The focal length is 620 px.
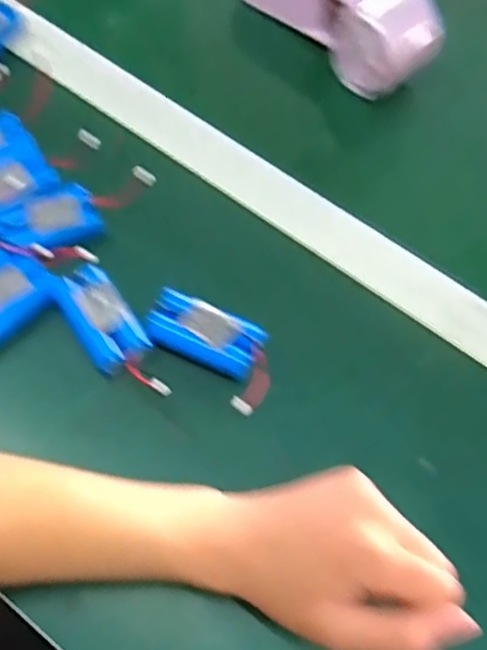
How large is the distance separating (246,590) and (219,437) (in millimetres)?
129

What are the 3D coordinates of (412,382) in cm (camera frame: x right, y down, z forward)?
(10.9, 4.0, 41.6)

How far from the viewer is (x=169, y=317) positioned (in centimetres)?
39.3

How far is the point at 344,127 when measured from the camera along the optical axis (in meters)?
0.544

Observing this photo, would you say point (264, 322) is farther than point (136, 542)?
Yes

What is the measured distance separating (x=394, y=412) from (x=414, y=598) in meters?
0.165

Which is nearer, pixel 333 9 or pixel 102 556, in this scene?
pixel 102 556

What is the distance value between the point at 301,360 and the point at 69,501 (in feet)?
0.590

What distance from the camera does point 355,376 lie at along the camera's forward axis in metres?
0.416

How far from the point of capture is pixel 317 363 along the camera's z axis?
1.358 ft

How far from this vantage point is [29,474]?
309 millimetres

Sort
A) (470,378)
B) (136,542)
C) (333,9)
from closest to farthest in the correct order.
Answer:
(136,542)
(470,378)
(333,9)

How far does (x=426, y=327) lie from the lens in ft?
1.363

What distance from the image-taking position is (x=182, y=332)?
1.278 ft

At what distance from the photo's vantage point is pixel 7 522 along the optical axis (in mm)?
294

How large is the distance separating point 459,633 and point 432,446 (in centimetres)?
16.0

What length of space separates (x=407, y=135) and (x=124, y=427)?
32.6 cm

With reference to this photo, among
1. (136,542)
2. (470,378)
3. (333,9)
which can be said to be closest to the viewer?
(136,542)

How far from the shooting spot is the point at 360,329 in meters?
0.416

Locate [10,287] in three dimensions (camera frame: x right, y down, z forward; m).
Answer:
(-0.148, -0.021, 0.399)

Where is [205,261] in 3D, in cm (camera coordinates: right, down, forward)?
(-2.6, -3.8, 42.9)

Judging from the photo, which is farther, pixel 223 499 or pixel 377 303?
pixel 377 303

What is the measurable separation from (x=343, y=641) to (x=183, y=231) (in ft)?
0.919
